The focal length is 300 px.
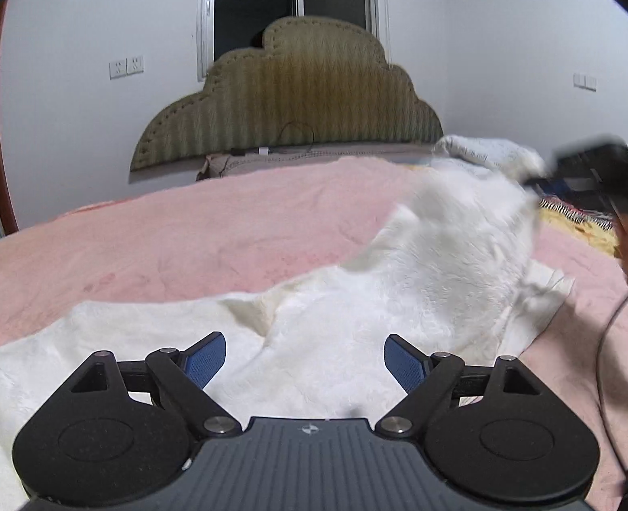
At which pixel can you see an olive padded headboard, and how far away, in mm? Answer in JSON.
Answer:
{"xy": [292, 96], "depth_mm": 1441}

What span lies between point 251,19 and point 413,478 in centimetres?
183.4

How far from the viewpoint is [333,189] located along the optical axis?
634mm

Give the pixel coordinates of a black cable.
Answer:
[600,354]

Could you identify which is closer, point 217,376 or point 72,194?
point 217,376

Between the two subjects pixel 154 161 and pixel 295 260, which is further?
pixel 154 161

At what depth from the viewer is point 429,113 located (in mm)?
1868

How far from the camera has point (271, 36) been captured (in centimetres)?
125.4

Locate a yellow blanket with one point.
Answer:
(587, 234)

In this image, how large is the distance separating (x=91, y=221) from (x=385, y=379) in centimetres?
63.4

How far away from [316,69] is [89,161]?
1268mm

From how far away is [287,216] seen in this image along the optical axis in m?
0.51

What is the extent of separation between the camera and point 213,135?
52.97 inches

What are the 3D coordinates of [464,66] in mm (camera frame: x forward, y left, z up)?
(1633, -1065, 1350)

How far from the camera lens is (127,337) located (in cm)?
20.1

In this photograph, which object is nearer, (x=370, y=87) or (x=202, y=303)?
(x=202, y=303)

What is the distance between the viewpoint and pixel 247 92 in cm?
133.2

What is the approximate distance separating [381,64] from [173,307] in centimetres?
190.5

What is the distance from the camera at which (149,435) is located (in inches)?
2.03

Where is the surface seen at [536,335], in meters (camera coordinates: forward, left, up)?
(0.241, -0.230, -0.080)

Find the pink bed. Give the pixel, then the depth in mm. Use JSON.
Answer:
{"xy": [192, 238], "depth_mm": 441}
